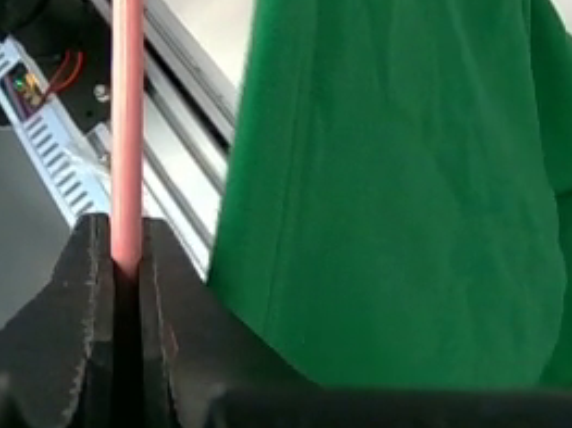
the depth at point (214, 207), in mm? No need to be exact. Don't use digits. -> six hundred sixteen millimetres
What depth would a depth sensor at the camera report for point (22, 270), in mm? No need to be exact. Don't use digits. -> six hundred fifty-six millimetres
Estimate how far from the lens point (177, 392) is. [mm] No need to be exact. Don't use digits. -> seventy-three millimetres
Which is farther out, point (72, 346) or point (175, 177)? -> point (175, 177)
Which one is more in the foreground, point (192, 87) or point (185, 303)? -> point (185, 303)
Give an estimate of the distance between point (185, 303) and point (177, 392). [mm] No need to be exact. Don't use digits. -> twenty-seven millimetres
Calculate the distance from point (22, 270) to point (214, 207). [mm] No need to be exact. Don't use digits. -> one hundred sixty-seven millimetres
